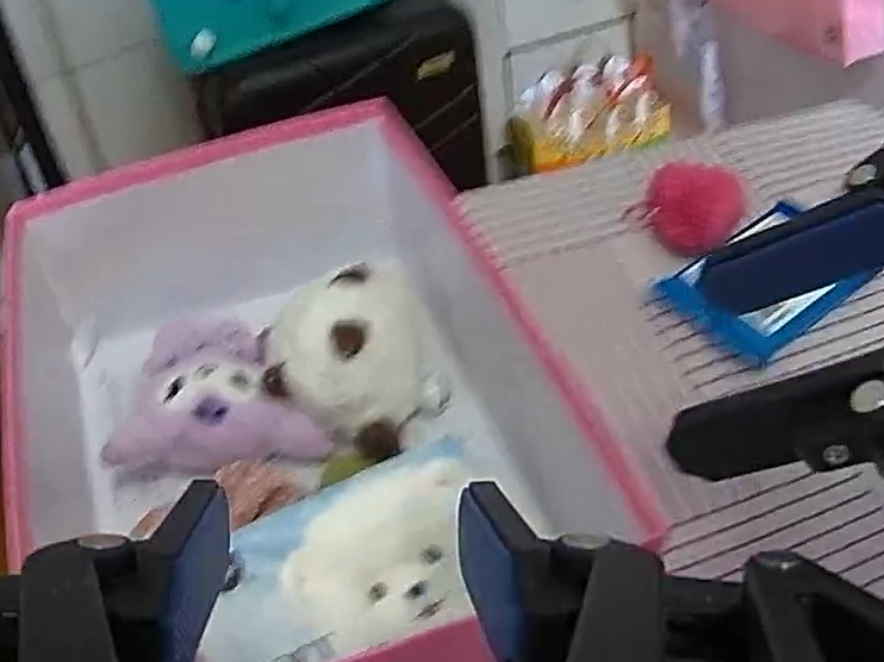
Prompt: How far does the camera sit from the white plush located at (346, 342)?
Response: It's about 40.3 cm away.

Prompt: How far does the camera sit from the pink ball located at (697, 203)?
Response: It's about 48.9 cm away.

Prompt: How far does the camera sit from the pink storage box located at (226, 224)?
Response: It's about 48.2 cm away.

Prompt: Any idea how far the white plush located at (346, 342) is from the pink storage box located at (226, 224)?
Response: About 11.8 cm.

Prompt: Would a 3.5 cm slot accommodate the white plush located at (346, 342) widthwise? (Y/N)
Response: N

